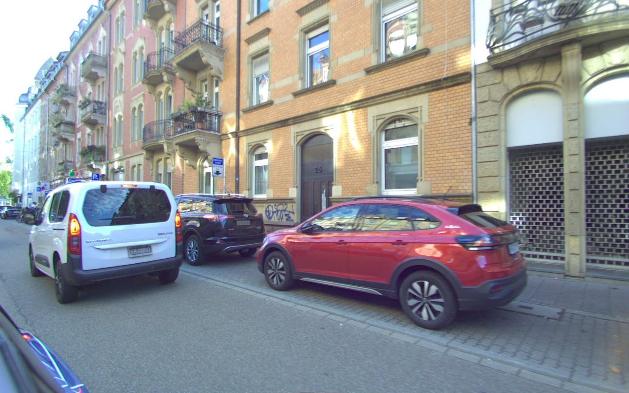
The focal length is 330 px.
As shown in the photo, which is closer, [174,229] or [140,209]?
[140,209]

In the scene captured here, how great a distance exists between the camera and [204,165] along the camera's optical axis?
14897 mm

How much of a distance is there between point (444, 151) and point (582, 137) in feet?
8.04

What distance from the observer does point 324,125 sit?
392 inches

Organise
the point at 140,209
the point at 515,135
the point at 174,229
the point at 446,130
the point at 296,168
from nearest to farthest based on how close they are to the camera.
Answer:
the point at 140,209
the point at 174,229
the point at 515,135
the point at 446,130
the point at 296,168

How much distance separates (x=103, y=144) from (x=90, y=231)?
2469 centimetres

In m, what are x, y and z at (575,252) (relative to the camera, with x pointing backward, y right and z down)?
(-5.84, 4.76, 1.00)

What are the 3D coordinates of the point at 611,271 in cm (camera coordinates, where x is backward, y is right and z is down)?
(-597, 552, 136)

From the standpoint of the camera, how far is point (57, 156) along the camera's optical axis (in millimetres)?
35652

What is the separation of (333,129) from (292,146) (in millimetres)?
1709

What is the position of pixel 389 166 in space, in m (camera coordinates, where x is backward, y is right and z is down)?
(-8.89, 2.17, -0.77)

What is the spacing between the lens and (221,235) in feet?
24.4

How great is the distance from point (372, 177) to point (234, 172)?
20.7 feet

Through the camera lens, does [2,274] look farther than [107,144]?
No

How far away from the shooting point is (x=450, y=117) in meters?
7.41

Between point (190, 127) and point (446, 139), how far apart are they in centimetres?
1033

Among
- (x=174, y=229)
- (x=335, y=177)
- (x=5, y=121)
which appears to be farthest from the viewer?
(x=5, y=121)

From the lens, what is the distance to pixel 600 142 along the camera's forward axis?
246 inches

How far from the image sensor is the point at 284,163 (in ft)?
36.5

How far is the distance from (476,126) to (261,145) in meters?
7.54

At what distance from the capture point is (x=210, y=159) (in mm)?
12194

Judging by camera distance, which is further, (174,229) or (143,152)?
(143,152)

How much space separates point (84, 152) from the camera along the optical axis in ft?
82.4
